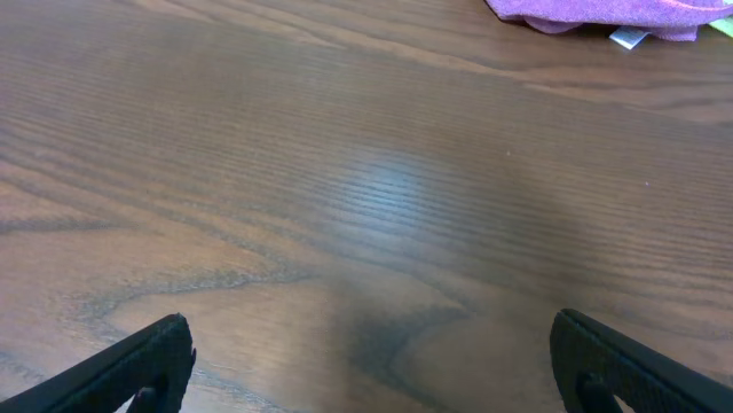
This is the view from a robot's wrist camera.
Q1. Before approaching the purple cloth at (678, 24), how far must I move horizontally and vertically to be lined up?
A1. 245 mm to the right and 79 mm up should do it.

Q2. How far forward is the purple cloth, measured from the fingertips along where the gripper points?
A2. Roughly 250 mm.

